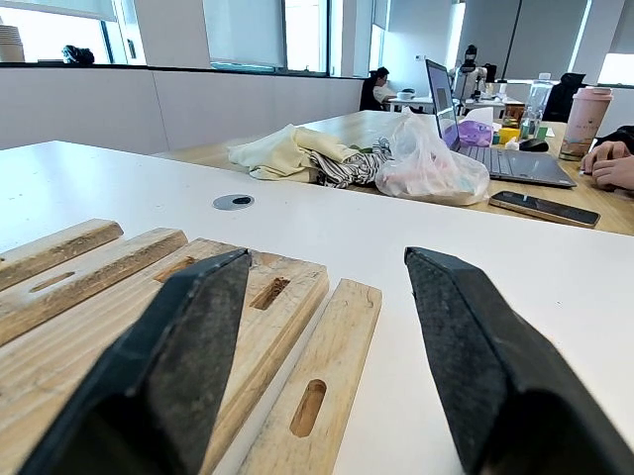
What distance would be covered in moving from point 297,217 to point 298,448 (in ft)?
0.99

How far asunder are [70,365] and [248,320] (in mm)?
95

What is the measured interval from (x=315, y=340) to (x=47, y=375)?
14.2 centimetres

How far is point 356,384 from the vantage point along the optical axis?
0.503ft

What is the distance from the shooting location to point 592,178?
2.001ft

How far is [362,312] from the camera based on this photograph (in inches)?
7.70

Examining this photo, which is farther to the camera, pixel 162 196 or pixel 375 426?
pixel 162 196

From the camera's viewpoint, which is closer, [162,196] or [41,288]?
[41,288]

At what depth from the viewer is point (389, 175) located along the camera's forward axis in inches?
19.95

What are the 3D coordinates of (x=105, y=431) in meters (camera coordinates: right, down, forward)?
(-0.037, 0.031, 0.051)

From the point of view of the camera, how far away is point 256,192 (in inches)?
18.92

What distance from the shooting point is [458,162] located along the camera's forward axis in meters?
0.51

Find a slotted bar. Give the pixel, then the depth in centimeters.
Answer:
(317, 397), 15.0 centimeters

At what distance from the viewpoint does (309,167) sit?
549 mm

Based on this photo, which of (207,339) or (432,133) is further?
(432,133)

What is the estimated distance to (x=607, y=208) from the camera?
0.47 m

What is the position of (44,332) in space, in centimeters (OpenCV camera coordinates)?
(-17.2, 5.2, 18.4)

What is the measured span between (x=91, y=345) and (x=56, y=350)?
1.9 cm
